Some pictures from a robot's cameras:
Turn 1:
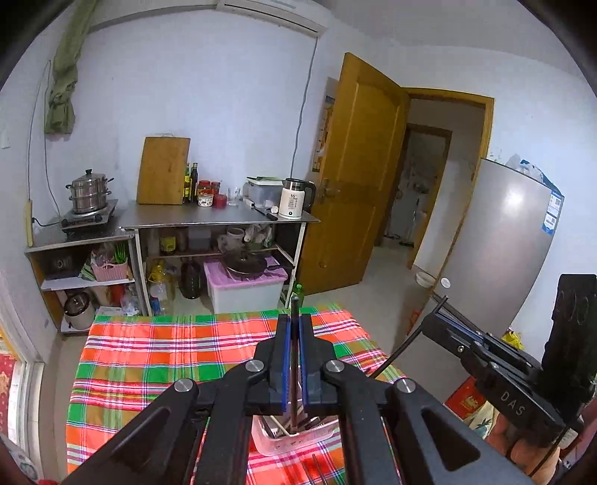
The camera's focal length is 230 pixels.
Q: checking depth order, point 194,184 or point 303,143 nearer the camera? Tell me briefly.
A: Point 194,184 is closer to the camera.
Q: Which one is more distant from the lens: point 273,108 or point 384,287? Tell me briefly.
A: I'd go with point 384,287.
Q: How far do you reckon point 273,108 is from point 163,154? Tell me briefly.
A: 0.84m
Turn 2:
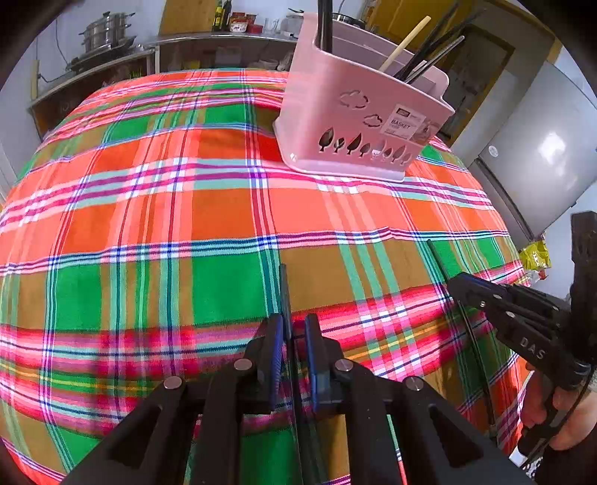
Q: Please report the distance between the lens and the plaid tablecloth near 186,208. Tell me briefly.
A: It's about 0.15m away.
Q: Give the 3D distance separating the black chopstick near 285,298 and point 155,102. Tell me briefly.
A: 0.30m or so.
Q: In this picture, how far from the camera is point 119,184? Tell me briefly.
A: Roughly 0.14m.
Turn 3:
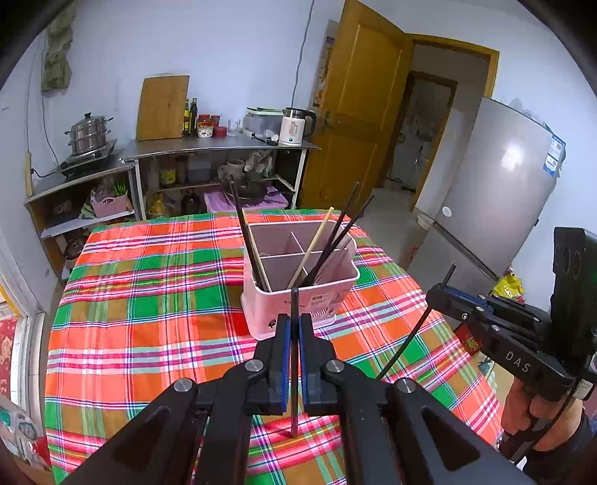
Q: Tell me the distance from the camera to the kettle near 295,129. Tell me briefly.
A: It's roughly 1.22m from the lens.
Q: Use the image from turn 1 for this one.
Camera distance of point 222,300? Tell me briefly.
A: About 1.41m from the camera.
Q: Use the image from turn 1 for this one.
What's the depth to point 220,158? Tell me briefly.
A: That's 1.41m.
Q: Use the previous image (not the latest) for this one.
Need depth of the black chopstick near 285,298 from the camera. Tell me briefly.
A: The black chopstick near 285,298 sits about 0.13m away.
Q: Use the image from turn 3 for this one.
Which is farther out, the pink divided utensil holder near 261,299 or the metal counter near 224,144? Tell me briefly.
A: The farther one is the metal counter.
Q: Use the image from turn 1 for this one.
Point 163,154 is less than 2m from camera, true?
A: Yes
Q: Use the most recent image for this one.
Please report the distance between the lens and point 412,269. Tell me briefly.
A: 1.27m, roughly.
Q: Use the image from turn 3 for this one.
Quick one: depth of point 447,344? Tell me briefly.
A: 0.36m, roughly.
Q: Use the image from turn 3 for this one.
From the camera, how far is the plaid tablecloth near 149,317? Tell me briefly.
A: 0.30m, roughly.
